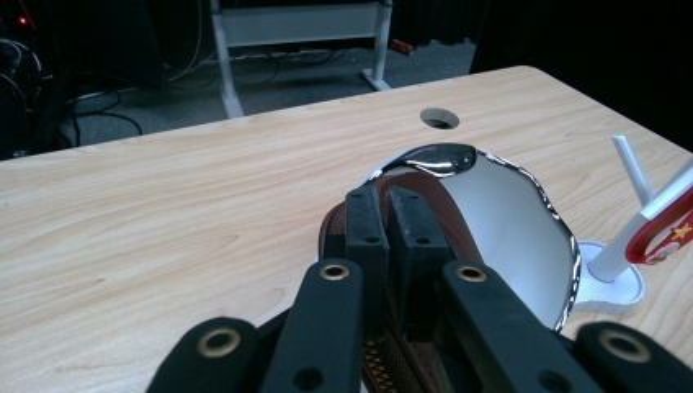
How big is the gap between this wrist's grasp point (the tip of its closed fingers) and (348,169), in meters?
0.252

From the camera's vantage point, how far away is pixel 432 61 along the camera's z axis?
212.8cm

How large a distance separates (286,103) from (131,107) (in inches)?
26.70

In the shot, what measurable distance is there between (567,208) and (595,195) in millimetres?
44

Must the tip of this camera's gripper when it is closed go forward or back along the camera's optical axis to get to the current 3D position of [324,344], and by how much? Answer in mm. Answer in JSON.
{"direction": "back", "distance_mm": 60}

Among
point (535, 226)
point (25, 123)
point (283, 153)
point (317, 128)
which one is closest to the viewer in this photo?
point (535, 226)

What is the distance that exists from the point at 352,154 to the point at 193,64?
164.2 centimetres

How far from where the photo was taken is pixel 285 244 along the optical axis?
290 millimetres

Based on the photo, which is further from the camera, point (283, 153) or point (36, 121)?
point (36, 121)

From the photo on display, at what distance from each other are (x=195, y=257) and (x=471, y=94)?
0.416 meters

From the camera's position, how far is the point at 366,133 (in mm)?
411

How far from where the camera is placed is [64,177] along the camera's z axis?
326 mm

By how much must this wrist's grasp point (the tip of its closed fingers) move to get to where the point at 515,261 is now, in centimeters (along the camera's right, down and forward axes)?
(9.7, 3.3, 10.9)

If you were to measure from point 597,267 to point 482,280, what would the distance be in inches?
10.28

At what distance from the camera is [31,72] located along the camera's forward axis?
131.9 cm

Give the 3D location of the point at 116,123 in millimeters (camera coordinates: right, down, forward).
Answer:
(-954, -304, 1461)

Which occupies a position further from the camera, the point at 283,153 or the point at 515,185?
the point at 283,153

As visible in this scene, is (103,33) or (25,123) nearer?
(25,123)

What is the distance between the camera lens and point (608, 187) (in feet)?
1.222

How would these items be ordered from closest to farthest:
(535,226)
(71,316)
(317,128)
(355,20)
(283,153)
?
(535,226) → (71,316) → (283,153) → (317,128) → (355,20)

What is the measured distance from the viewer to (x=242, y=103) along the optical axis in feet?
5.304

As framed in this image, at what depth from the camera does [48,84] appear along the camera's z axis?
55.02 inches

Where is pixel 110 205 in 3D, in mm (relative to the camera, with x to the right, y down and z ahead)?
(-206, 7, 306)

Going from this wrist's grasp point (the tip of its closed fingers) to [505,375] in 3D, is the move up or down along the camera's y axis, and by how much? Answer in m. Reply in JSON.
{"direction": "down", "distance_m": 0.017}

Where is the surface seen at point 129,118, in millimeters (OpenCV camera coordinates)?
(-919, -331, 1493)

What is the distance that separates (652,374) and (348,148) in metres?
0.351

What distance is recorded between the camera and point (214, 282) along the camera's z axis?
261mm
